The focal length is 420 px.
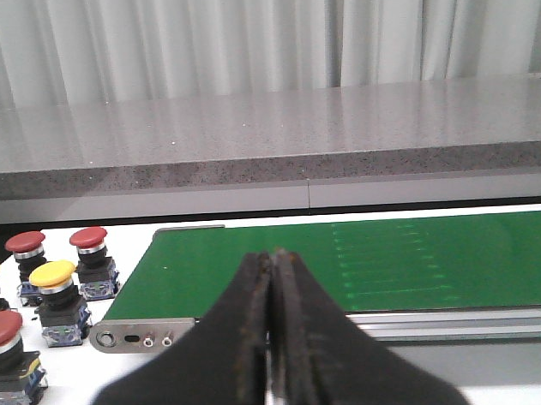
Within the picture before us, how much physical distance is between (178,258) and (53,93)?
80.8cm

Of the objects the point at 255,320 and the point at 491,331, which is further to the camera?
the point at 491,331

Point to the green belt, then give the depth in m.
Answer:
[355,264], 0.356 m

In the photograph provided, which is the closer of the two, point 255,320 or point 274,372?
point 255,320

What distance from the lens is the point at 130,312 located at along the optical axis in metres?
0.318

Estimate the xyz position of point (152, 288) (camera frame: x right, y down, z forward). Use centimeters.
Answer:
(-9.6, 6.9, 34.6)

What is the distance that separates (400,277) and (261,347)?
0.277 metres

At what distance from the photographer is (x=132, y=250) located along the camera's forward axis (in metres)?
0.549

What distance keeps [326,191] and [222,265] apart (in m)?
0.279

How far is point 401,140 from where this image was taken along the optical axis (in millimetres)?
603

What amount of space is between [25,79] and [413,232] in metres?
0.975

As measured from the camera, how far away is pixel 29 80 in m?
0.985

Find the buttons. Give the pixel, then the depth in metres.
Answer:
(51, 282), 0.366 metres

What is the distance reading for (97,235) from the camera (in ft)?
1.462

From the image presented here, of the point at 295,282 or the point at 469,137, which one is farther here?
the point at 469,137

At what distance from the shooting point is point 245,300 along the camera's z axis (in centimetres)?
8.9

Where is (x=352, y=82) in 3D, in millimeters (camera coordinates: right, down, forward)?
(195, -285, 989)

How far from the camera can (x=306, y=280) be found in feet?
0.325

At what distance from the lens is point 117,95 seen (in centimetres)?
99.9
